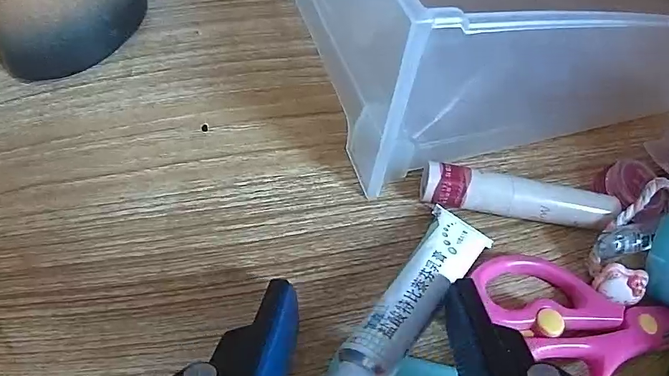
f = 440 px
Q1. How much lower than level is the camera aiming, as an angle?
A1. ~56°.

